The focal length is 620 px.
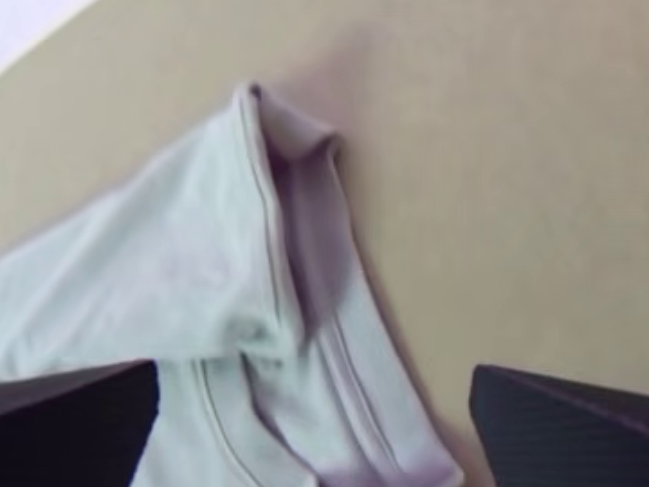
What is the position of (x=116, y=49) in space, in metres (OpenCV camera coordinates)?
(-0.137, -0.127, 0.379)

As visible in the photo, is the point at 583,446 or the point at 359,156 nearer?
the point at 583,446

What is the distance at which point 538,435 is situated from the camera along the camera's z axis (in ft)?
0.288

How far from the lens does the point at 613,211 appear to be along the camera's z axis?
217mm

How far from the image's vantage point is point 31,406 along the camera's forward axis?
0.071m

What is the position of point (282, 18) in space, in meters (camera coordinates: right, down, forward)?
(-0.023, -0.122, 0.322)

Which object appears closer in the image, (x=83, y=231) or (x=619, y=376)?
(x=619, y=376)

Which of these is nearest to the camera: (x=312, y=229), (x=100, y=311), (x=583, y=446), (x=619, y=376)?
(x=583, y=446)

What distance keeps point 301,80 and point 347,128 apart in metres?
0.041

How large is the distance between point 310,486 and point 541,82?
0.191 m

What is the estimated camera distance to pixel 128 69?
1.199ft

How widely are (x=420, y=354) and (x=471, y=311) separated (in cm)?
2.5

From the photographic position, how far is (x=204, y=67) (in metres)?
0.335

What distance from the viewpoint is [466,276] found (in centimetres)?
23.5

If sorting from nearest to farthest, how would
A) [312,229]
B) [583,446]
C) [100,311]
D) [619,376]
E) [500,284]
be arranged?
[583,446] → [619,376] → [500,284] → [312,229] → [100,311]

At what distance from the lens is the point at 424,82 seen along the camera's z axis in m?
0.270

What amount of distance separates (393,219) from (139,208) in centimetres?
14.1

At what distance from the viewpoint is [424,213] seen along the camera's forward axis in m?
0.251

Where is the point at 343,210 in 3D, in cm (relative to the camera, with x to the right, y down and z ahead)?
(0.8, -1.4, 26.6)

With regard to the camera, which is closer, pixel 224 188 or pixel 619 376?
pixel 619 376

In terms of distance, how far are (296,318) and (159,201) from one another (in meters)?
0.107

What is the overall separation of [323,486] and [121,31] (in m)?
0.313

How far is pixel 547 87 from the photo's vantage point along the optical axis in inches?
9.61
